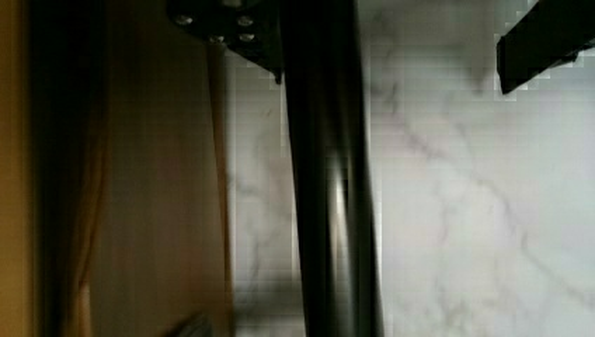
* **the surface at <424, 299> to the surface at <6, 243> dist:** 17 cm
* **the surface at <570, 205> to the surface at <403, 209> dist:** 7 cm
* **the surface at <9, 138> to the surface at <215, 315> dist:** 12 cm
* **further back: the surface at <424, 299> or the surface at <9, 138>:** the surface at <424, 299>
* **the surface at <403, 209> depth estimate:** 19 cm
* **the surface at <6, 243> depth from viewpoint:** 7 cm
